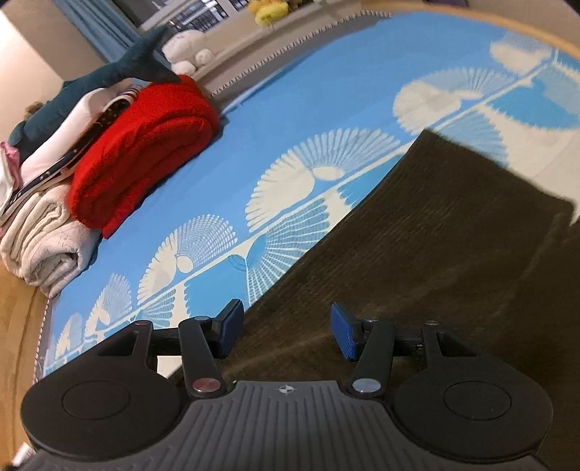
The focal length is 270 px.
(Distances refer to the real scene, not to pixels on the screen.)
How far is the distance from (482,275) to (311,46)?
104.0cm

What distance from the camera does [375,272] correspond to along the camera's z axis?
0.27 m

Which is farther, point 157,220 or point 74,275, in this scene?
point 74,275

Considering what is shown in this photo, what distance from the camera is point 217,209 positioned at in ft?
1.73

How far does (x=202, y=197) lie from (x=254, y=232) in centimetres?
22.6

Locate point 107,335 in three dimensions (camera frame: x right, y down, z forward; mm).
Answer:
(-429, 218, 511)

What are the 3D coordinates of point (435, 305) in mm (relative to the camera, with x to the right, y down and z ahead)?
(139, 59, 225)

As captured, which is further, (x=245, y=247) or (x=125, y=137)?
(x=125, y=137)

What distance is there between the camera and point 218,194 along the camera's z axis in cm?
55.7

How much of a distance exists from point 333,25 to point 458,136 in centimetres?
102.9

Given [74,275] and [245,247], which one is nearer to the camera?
[245,247]

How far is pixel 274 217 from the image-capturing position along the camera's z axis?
1.410 feet

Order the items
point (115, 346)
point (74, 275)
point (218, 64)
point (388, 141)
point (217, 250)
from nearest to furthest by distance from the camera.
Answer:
point (115, 346) → point (388, 141) → point (217, 250) → point (74, 275) → point (218, 64)

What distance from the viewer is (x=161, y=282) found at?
0.50m

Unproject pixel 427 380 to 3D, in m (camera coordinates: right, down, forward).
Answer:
(0.035, 0.034, 0.055)

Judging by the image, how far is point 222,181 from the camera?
580 mm

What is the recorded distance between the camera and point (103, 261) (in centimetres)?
73.5

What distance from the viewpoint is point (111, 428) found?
0.118 feet

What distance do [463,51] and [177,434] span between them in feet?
2.45

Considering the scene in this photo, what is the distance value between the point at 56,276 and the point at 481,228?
1347 millimetres

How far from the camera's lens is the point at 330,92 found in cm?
56.6

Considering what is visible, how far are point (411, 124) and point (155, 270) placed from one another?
1.877 ft

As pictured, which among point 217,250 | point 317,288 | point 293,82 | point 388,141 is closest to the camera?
point 317,288
